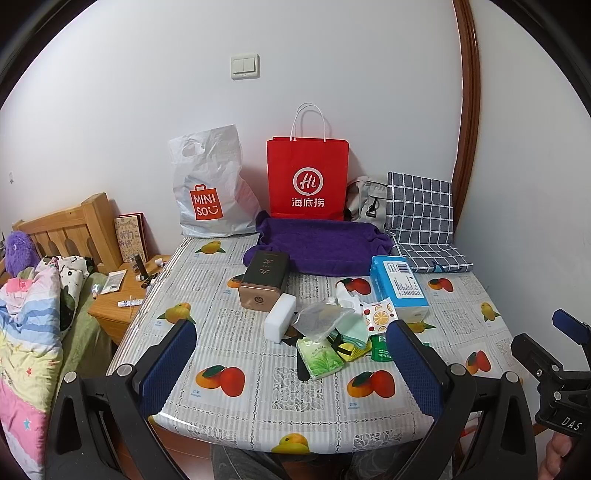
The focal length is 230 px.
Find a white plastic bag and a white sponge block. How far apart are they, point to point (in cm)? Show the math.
White plastic bag: pixel (216, 202), depth ≈ 56.4 cm
White sponge block: pixel (277, 320), depth ≈ 36.3 cm
Gap in the image plane ≈ 30.3 cm
Depth gap = 56.4 − 36.3 = 20.1 cm
Total distance = √(gap in the image plane² + depth gap²) = √(30.3² + 20.1²) = 36.4 cm
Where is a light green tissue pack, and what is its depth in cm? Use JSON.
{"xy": [321, 360], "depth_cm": 32.4}
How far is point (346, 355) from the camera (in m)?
0.342
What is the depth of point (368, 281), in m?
0.518
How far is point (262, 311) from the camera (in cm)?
44.4
